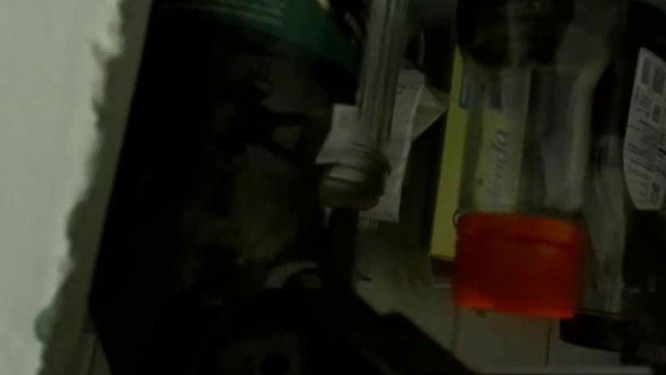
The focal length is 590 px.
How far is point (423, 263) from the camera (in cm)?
34.8
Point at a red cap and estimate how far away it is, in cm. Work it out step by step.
Location: (520, 251)
Opposite edges: (454, 260), (580, 270)
Size in pixels = √((580 − 454)² + (270 − 260)²) = 126 px
Actual size ≈ 3.0 cm
Distance from the camera = focal length × actual size / size in pixels = 590 × 3.0 / 126 = 14.0 cm
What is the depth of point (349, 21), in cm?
15.4
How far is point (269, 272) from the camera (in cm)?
14.5
